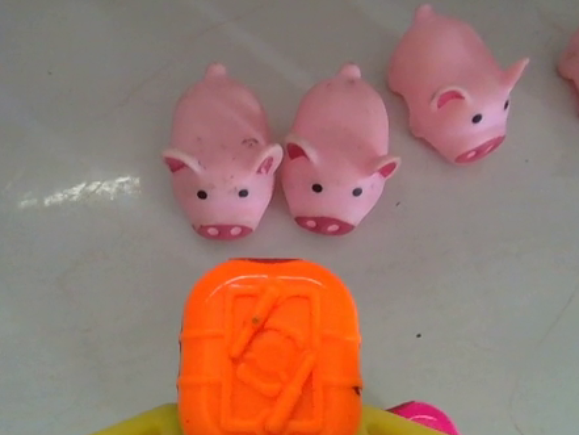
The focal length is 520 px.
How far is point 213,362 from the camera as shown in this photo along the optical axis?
0.067 m

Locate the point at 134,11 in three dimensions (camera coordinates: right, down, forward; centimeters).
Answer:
(-5.8, -7.7, 19.2)

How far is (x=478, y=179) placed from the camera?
17.4 cm

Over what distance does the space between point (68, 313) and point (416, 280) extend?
0.104 metres

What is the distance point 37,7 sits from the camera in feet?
0.621

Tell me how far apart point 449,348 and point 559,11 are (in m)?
0.141

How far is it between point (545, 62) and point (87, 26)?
168mm

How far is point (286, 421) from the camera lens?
0.064 metres

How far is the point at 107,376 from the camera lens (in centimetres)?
14.0

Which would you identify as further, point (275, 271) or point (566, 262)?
point (566, 262)

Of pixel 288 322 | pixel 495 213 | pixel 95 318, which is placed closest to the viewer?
pixel 288 322

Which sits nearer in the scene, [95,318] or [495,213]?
[95,318]

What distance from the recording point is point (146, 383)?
0.140m

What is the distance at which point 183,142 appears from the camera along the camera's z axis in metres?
0.145

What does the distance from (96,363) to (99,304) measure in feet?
0.056

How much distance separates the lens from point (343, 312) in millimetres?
71

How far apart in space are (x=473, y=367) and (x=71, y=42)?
173 mm

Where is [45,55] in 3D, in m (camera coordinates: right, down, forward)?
(-0.087, -0.058, 0.181)

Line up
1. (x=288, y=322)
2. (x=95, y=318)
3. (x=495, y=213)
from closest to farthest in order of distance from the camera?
(x=288, y=322) < (x=95, y=318) < (x=495, y=213)

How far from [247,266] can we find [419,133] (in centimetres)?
11.7

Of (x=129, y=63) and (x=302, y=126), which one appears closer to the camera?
(x=302, y=126)

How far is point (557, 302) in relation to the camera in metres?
0.160

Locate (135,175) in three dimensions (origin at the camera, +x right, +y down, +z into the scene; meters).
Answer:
(-0.050, -0.014, 0.165)
